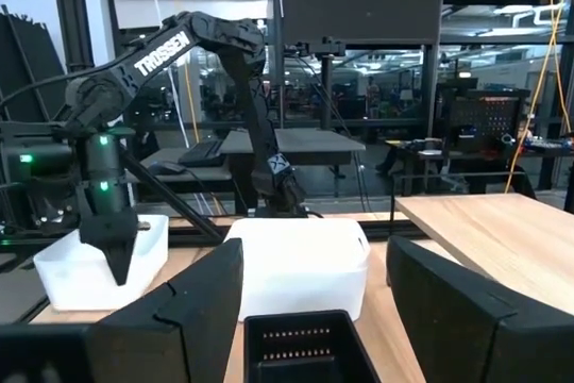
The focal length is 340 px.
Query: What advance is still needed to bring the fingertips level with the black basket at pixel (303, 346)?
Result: 19.9 centimeters more.
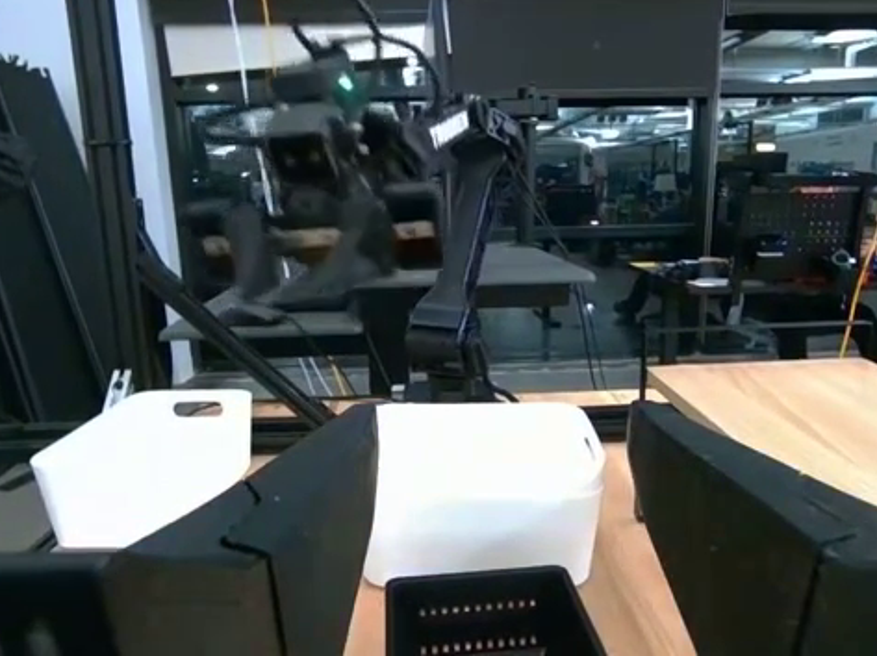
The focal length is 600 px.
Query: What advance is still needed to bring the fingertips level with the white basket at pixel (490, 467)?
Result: 35.8 centimeters more.
